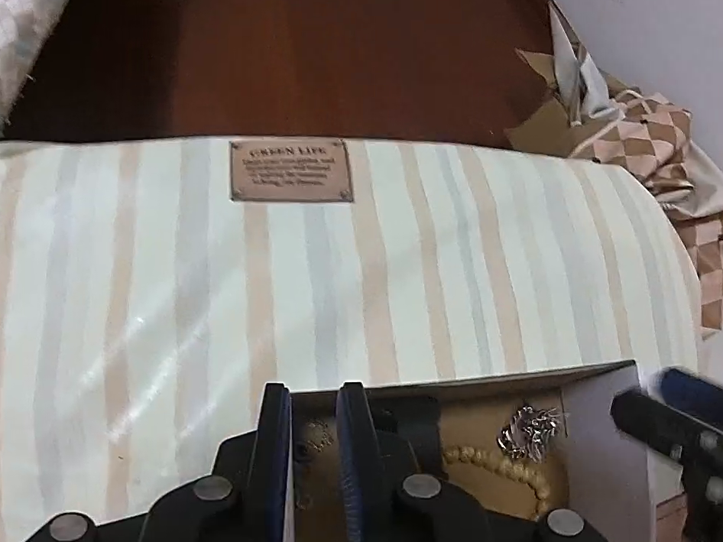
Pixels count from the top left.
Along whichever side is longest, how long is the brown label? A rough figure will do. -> Along its longest axis, the brown label measures 7 centimeters.
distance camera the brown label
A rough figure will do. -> The brown label has a depth from the camera of 28 centimeters.
